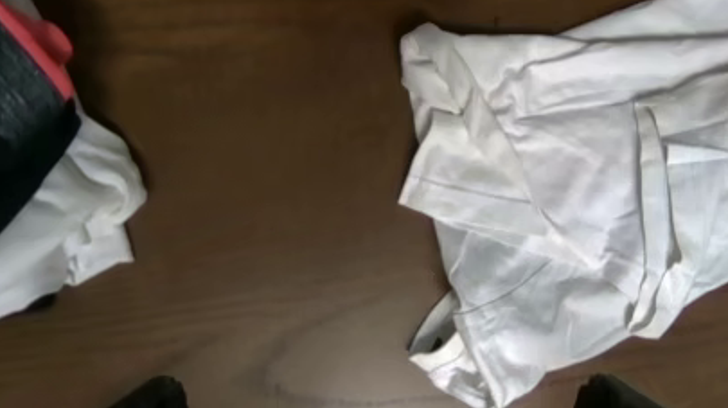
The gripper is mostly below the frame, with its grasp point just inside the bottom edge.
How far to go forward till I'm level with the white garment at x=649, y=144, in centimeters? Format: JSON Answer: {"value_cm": 31.3}
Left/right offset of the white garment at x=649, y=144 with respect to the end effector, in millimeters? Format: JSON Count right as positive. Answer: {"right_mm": 187}
